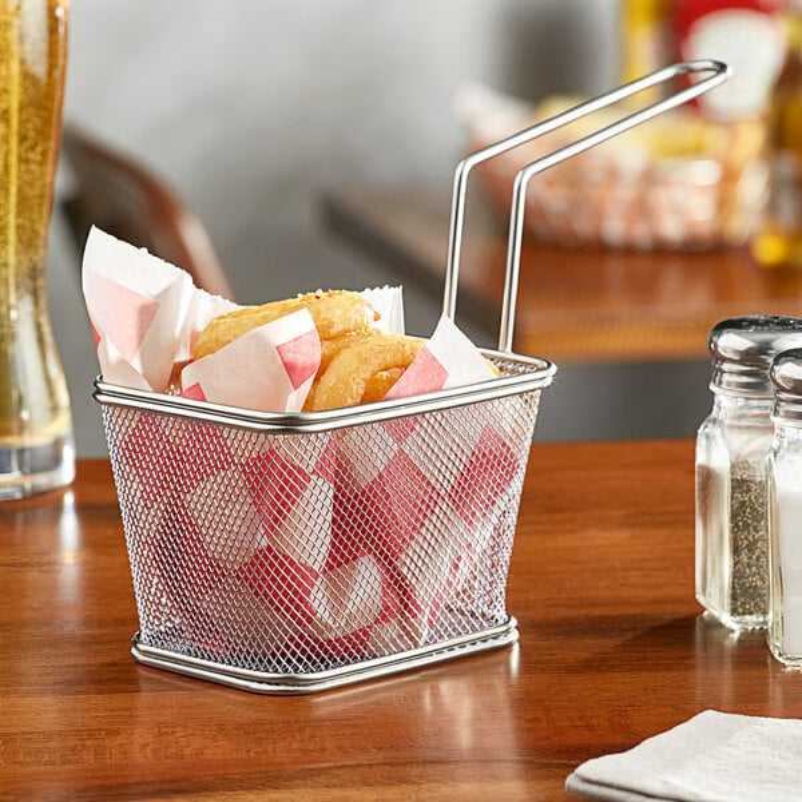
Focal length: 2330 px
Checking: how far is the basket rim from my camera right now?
55.7 cm.
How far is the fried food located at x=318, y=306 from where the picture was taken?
59.1 cm.
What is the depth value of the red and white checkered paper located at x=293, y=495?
56.3 cm.
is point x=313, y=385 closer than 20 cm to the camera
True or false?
False.
